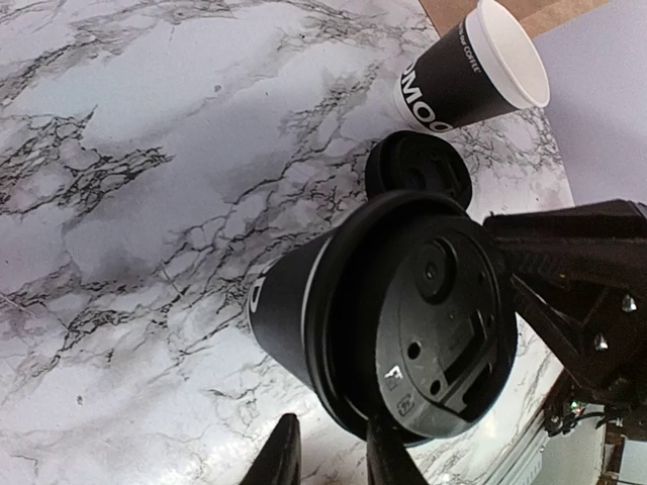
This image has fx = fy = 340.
[request] As seen in the photo, which lies farther from the camera: the surface at (597, 45) or the surface at (411, 290)?
[reply] The surface at (597, 45).
[request] Camera-to-surface at (84, 197) range?
[reply] 14.9 cm.
[request] The surface at (562, 257) — depth?
[reply] 10.4 cm.
[request] Can you tell how far the surface at (353, 451) is from the camera?
[reply] 21.4 cm.
[request] how far is it the surface at (353, 451) to the surface at (411, 290)
[reply] 17.9 cm.
[request] What distance is the surface at (53, 337) from the camera at?
[reply] 13.3 cm.
[request] How far does the surface at (484, 386) lie from the point of view of this shot?
[reply] 10.9 cm.
